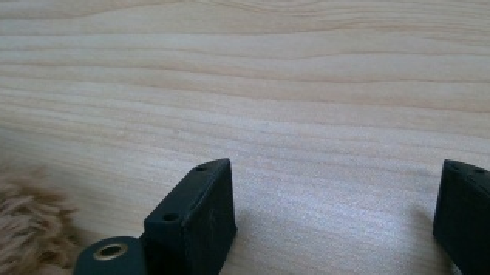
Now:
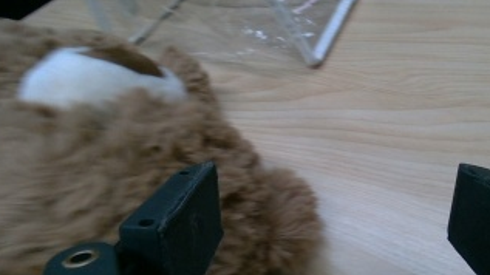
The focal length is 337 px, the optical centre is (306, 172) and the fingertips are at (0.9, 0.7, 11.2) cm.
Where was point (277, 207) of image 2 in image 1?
out of view
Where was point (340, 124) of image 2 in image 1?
[158, 59]
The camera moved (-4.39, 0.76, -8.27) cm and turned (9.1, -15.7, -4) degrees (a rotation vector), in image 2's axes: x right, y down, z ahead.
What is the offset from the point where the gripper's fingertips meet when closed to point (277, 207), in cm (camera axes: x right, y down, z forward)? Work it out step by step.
In image 1: out of view, so can't triangulate
Depth ≈ 17.7 cm
Right of the camera = (x - centre x) · depth / focal length = (277 - 306) · 17.7 / 337 = -1.5 cm
Down from the camera = (y - centre y) · depth / focal length = (207 - 172) · 17.7 / 337 = 1.8 cm
From the fingertips = (right, down, depth) - fingertips = (-1.5, 1.8, 17.7) - (0.9, 0.7, 11.2) = (-2.4, 1.1, 6.5) cm
Is that point where the fingertips would close? no
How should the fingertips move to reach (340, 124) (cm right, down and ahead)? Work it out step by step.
In image 1: (158, 59)
Lens distortion: small
With the camera's turn undone = (158, 59) rotated by (-9.1, 15.7, 4) degrees = (268, 116)
Disparity in x = 268 - 340 = -72 px
Pixels from centre = 268 - 306 = -38 px
Depth = (focal length · move right - pixels from centre · move ahead) / disparity = (337 · (-4.39) - (-38) · (-8.27)) / (-72) = (-1479.43 - 314.26) / (-72) = -1793.69 / (-72) = 24.9 cm
Right of the camera = (x - centre x) · depth / focal length = (340 - 306) · 24.9 / 337 = 2.5 cm
Down from the camera = (y - centre y) · depth / focal length = (124 - 172) · 24.9 / 337 = -3.5 cm
From the fingertips = (right, down, depth) - fingertips = (2.5, -3.5, 24.9) - (0.9, 0.7, 11.2) = (1.6, -4.2, 13.7) cm
Is that point where the fingertips would close? no
